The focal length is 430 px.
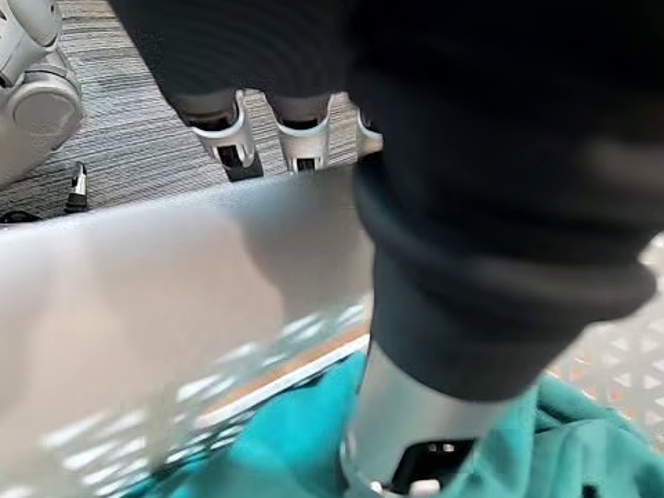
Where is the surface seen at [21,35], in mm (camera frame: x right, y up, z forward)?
(-240, 164, 365)

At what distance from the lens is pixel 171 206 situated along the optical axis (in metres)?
0.075

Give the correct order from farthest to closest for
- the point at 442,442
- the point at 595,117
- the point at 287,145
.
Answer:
the point at 287,145 > the point at 442,442 > the point at 595,117

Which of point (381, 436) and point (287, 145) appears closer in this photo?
point (381, 436)

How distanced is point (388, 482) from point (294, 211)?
0.172ft

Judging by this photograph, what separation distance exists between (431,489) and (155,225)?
0.066m

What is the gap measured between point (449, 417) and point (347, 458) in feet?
0.085

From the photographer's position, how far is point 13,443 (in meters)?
0.063

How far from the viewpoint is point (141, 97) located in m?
0.731

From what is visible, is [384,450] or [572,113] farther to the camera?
[384,450]

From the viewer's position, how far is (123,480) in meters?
0.077

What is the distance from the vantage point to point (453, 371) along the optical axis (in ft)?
0.185

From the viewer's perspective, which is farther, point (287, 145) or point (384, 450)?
point (287, 145)

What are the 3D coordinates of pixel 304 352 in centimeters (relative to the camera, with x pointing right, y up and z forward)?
(-0.6, -2.3, 9.3)

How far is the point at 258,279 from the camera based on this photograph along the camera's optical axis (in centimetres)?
7.9

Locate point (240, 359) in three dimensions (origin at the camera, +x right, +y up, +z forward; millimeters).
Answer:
(-17, -21, 79)

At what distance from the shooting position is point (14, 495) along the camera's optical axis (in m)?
0.066

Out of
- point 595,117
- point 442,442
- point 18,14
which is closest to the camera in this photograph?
point 595,117

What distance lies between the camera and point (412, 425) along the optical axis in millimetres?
64

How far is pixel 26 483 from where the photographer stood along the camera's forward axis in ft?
0.216

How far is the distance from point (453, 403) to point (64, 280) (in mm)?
59

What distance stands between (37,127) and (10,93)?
0.055 meters
